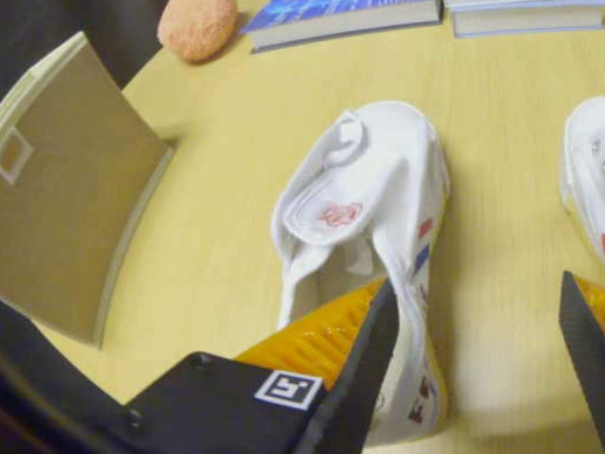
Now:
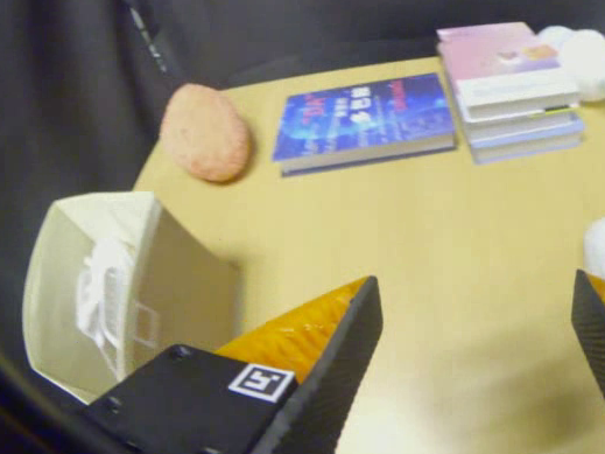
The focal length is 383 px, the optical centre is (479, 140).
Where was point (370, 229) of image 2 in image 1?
[300, 101]
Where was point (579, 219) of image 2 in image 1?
[568, 108]
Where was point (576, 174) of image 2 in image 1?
[583, 58]
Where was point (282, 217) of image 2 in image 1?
[230, 92]
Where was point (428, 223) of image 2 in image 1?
[365, 97]
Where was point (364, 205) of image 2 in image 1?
[309, 80]
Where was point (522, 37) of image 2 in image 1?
out of view
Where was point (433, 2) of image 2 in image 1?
out of view
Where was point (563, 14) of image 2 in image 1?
out of view
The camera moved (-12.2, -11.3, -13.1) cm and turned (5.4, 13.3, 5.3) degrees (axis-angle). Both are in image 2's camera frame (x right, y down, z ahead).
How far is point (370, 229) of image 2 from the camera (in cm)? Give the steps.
Match in image 1: (300, 101)
Lens distortion: too large to triangulate
Estimated depth ≈ 42.8 cm
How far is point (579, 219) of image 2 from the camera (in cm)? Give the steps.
Match in image 1: (568, 108)
Lens distortion: too large to triangulate
Estimated depth ≈ 44.1 cm
